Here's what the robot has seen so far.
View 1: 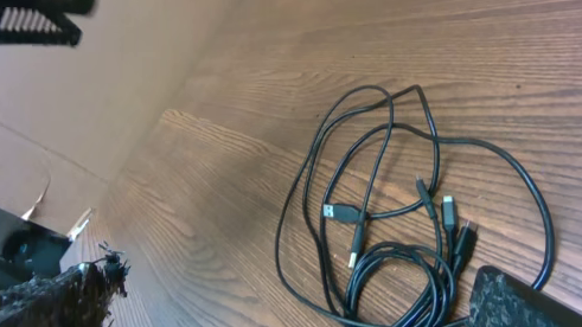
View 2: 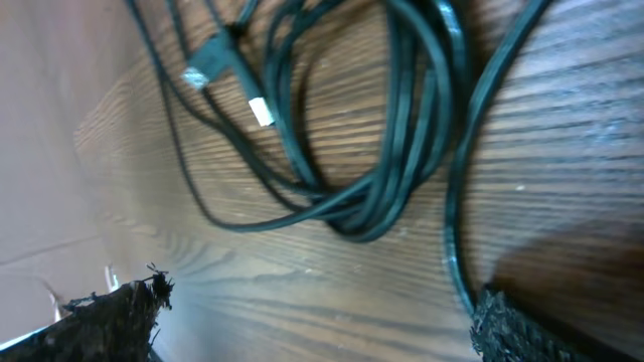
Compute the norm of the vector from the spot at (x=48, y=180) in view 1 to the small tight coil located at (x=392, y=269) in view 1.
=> 83.3 centimeters.
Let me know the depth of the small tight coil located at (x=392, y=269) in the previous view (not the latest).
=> 31.8 centimeters.
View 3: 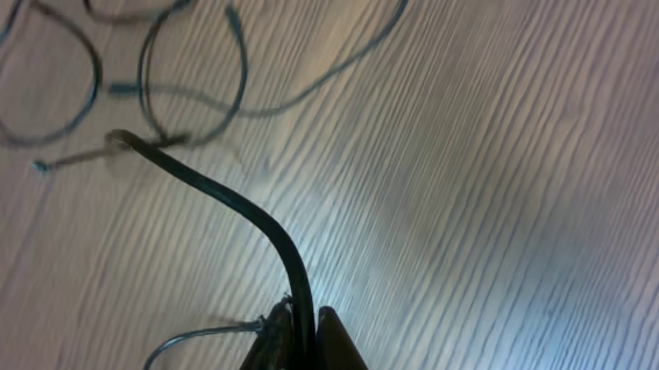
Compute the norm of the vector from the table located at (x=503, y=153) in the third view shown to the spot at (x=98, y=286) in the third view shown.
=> 39.1 centimeters.
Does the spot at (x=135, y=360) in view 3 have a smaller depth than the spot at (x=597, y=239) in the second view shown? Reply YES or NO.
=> NO.
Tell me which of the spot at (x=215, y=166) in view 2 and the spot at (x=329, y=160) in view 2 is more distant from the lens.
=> The spot at (x=215, y=166) in view 2.
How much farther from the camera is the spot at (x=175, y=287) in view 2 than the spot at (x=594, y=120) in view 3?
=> 5.4 centimeters.
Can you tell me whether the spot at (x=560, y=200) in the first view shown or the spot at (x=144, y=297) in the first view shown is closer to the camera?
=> The spot at (x=560, y=200) in the first view shown.
